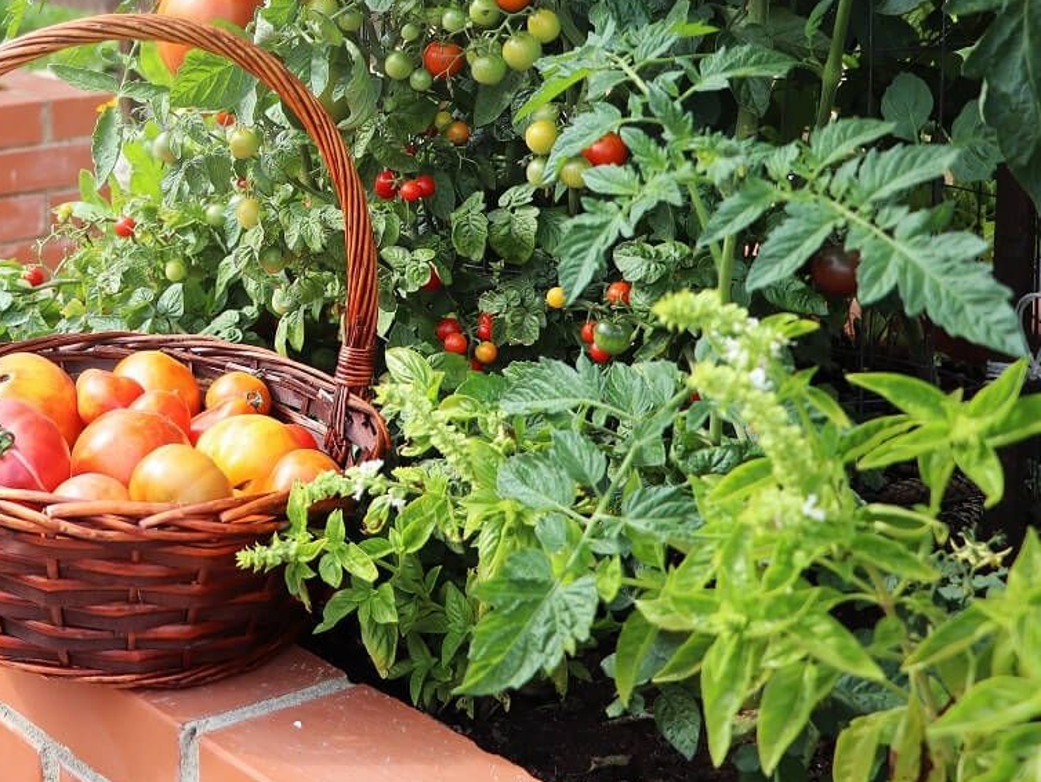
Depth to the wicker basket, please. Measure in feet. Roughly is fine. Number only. 5
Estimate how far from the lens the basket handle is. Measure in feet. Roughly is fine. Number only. 6
